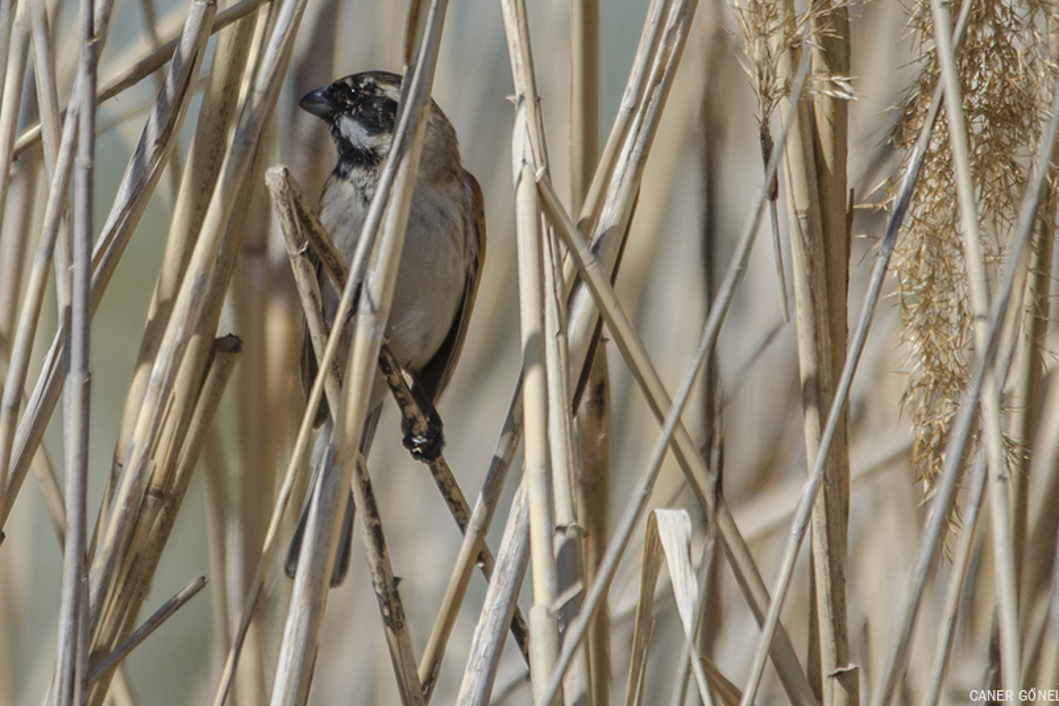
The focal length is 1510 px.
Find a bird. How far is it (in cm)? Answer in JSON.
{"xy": [423, 250], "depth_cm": 41.4}
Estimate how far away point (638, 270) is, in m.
0.379
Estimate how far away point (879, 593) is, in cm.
35.0
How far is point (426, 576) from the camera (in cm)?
41.4
